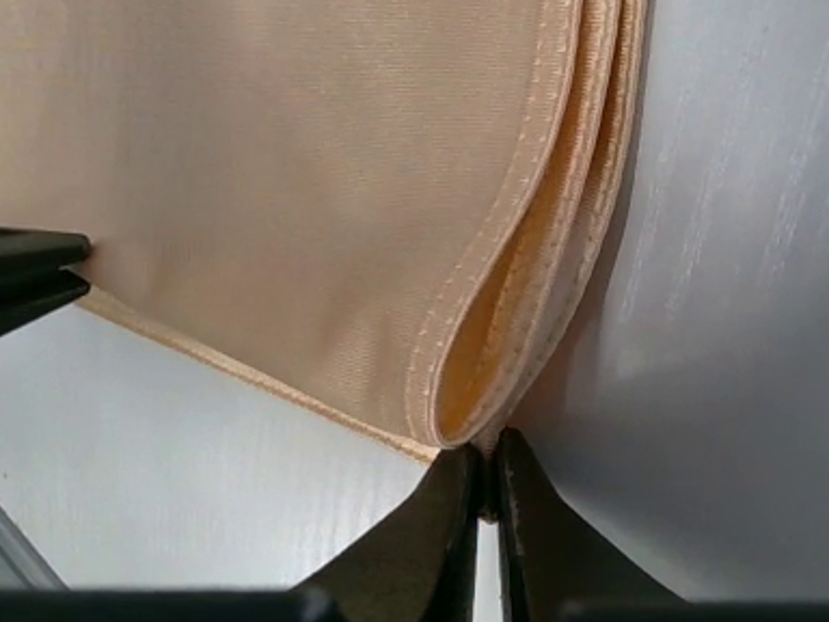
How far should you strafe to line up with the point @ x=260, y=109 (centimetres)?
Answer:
left by 4.5
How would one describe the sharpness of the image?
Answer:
The image is somewhat soft, although the stitching along the edges remains discernible.
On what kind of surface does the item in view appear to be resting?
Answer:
A smooth, pale grey surface
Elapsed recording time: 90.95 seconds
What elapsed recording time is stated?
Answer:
90.95 seconds
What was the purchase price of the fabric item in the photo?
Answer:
The photo does not show what the fabric item cost, so its price cannot be determined.
